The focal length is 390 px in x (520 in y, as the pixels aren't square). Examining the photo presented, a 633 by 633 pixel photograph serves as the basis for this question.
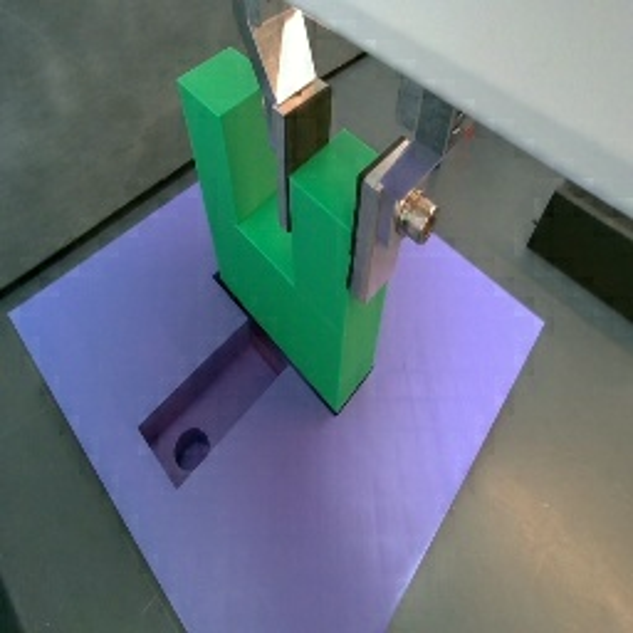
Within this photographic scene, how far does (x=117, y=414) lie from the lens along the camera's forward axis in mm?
197

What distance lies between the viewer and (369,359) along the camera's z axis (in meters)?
0.205

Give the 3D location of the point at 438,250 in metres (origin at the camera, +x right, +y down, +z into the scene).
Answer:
(0.090, -0.035, 0.267)

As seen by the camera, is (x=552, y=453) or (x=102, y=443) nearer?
(x=102, y=443)

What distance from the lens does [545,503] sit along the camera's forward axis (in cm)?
24.4

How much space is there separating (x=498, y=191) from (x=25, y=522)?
435 mm

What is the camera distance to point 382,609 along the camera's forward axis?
0.537 ft

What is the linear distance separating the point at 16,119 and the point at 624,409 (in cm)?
48.1

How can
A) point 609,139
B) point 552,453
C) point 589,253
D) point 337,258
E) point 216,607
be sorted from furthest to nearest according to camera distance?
point 589,253, point 552,453, point 216,607, point 337,258, point 609,139

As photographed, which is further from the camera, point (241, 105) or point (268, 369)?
point (268, 369)

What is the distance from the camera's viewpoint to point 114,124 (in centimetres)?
33.1

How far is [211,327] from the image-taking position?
0.741 ft

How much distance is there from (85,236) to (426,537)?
1.027 ft

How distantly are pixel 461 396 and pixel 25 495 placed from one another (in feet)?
0.840

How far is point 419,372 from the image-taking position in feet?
0.722

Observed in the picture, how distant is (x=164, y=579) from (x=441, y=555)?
0.154 metres

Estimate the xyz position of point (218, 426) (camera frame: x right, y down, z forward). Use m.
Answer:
(-0.052, 0.046, 0.222)

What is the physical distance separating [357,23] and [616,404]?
0.312 m

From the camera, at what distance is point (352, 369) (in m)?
0.192

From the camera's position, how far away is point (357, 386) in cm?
21.0

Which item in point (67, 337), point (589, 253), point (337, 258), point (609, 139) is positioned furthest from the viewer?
point (589, 253)

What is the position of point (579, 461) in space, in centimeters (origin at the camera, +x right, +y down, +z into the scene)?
(18.3, 7.2, 25.8)

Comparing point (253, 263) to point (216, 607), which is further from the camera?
point (253, 263)
